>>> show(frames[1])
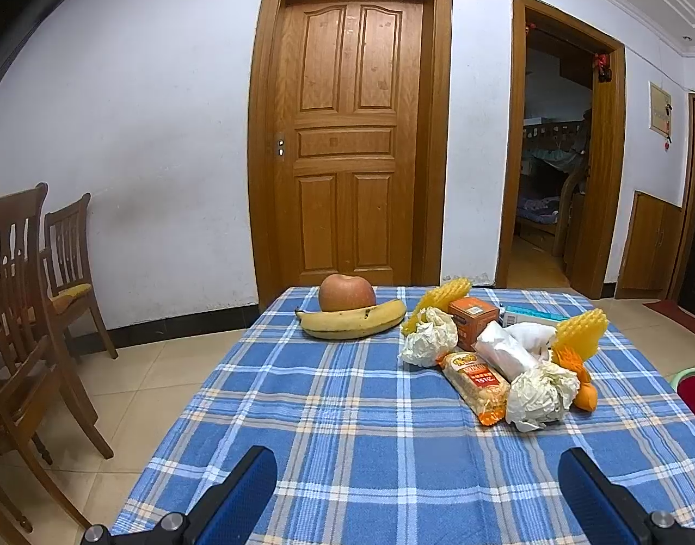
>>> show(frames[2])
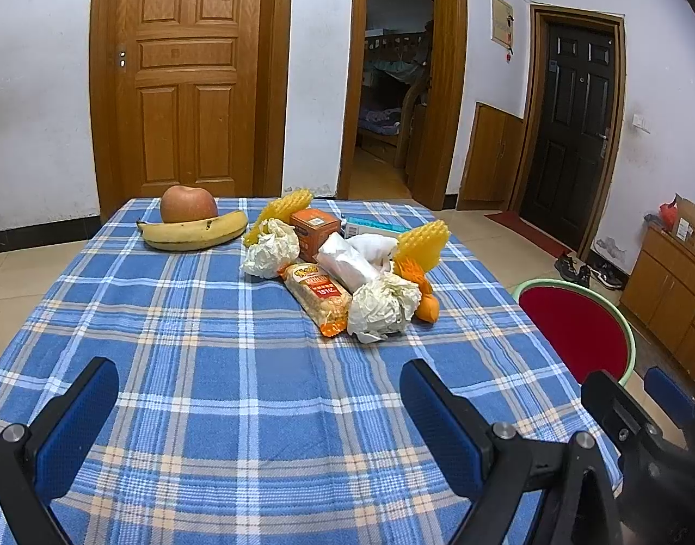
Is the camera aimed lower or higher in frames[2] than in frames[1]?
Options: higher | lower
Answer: lower
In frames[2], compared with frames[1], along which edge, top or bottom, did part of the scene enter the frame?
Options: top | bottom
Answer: bottom
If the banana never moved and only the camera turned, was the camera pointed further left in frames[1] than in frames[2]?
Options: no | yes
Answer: yes
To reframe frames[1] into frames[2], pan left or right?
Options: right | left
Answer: right
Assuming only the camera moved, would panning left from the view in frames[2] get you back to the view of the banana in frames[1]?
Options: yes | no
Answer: yes
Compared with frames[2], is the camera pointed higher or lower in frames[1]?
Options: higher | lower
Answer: higher
